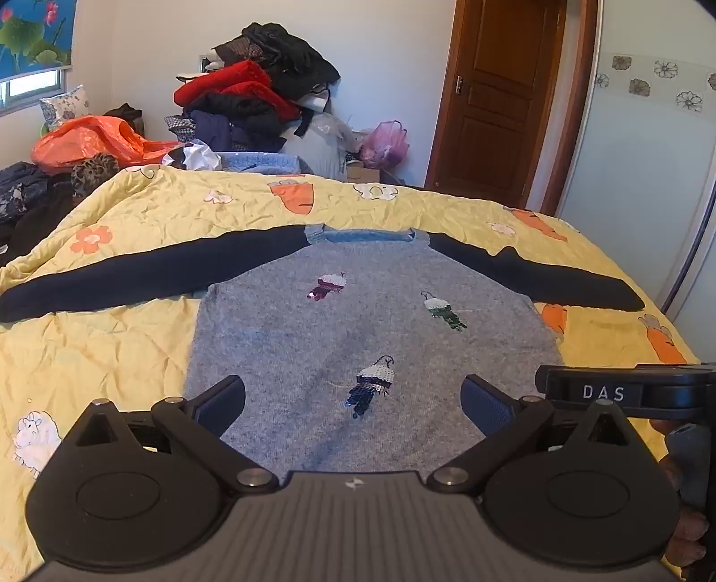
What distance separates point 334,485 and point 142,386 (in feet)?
0.93

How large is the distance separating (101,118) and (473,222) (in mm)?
1071

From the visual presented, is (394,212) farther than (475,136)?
No

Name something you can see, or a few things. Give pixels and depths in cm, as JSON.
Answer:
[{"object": "grey knit sweater", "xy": [358, 314], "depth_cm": 37.8}]

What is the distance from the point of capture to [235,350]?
1.014ft

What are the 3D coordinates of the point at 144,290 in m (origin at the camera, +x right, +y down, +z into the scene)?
(-0.261, -0.010, 0.361)

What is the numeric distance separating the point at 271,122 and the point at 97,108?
1656mm

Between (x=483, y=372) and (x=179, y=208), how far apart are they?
0.57 meters

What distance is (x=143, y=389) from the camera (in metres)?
0.26

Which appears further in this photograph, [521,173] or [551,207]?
[521,173]

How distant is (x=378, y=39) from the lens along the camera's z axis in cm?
178.4

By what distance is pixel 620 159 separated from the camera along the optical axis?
893 mm

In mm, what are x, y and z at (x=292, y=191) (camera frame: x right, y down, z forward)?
(-127, -222, 669)

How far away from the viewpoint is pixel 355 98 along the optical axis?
204.7 cm

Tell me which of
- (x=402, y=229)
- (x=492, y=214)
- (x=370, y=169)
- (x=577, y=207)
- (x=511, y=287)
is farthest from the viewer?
(x=370, y=169)

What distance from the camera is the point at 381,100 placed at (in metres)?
2.06

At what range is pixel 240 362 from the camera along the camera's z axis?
29.9 cm

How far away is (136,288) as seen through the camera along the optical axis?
361mm
